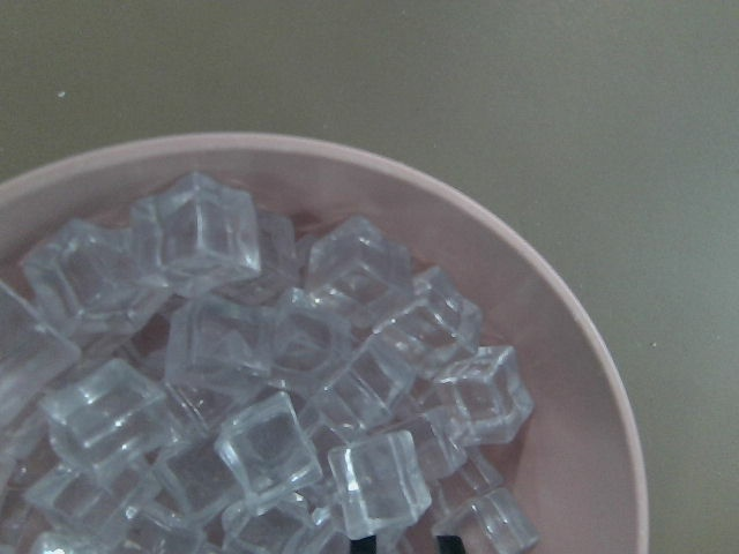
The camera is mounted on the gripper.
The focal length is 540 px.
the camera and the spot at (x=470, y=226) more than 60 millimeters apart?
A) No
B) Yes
B) Yes
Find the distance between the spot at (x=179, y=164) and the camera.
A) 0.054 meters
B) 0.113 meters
B) 0.113 meters
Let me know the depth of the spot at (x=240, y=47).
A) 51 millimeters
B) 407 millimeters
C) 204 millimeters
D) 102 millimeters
C) 204 millimeters
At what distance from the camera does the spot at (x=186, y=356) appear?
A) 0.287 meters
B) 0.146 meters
B) 0.146 meters
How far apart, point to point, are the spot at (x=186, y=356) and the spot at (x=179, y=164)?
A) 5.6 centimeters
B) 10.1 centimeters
A) 5.6 centimeters
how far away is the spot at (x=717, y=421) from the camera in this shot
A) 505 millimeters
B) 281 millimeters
B) 281 millimeters
